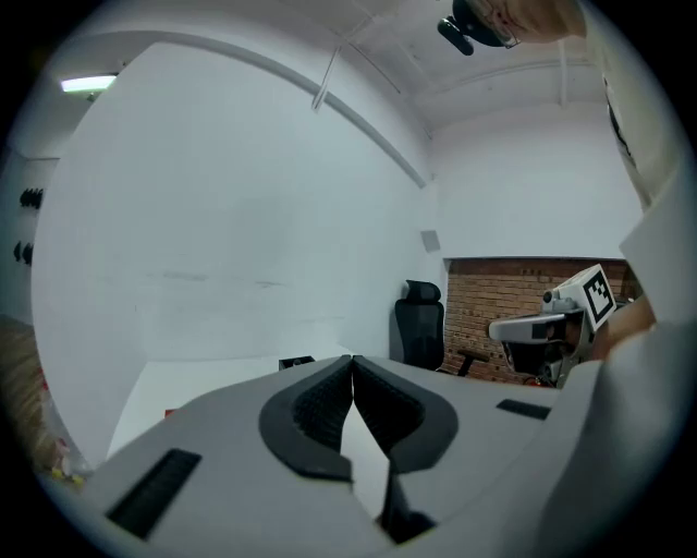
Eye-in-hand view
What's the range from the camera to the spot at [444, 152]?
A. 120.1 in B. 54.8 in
B
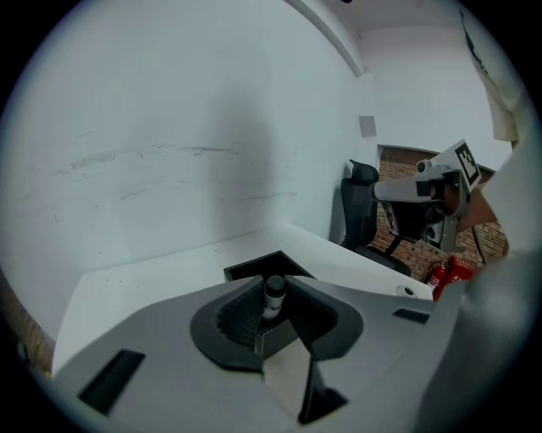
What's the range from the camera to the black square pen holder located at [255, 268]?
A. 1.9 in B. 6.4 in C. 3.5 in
B
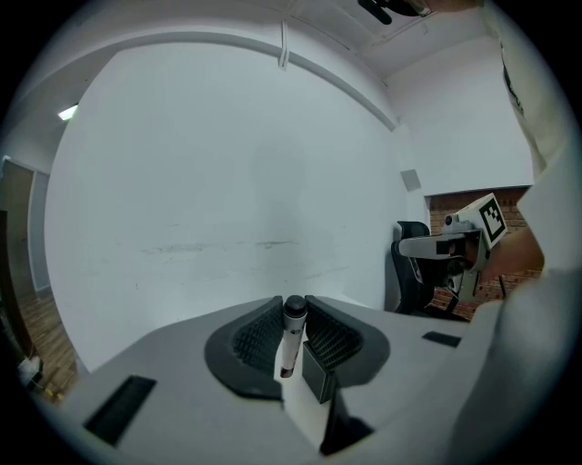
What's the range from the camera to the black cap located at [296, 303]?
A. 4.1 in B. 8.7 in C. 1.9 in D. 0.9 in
A
